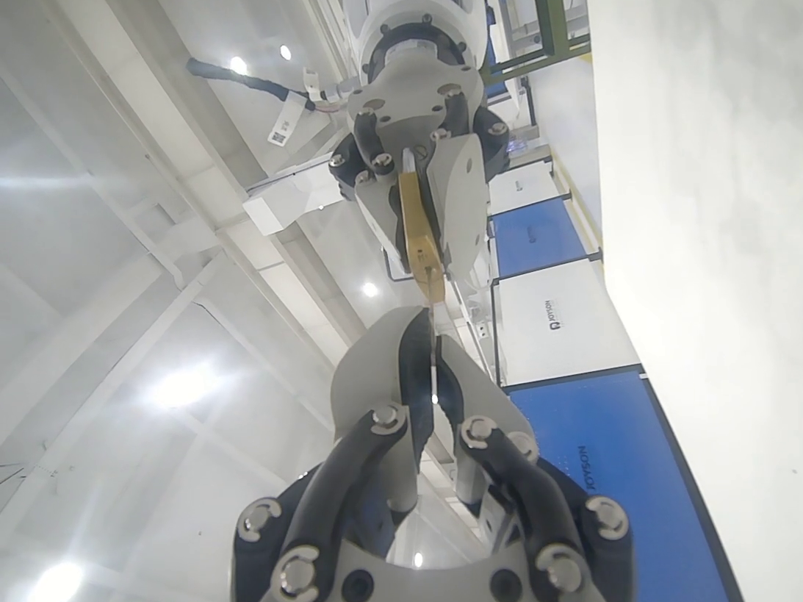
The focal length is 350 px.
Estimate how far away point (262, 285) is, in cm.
377.2
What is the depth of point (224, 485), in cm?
311.6
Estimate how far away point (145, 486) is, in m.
2.56
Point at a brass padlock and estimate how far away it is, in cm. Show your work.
Position in the image: (417, 233)
Endpoints: (400, 173), (436, 304)
Apparent span = √((436 − 400)² + (304 − 173)²) = 136 px
True span ≈ 5.1 cm
Distance = focal length × true span ÷ apparent span = 350 × 5.1 ÷ 136 = 13.1 cm
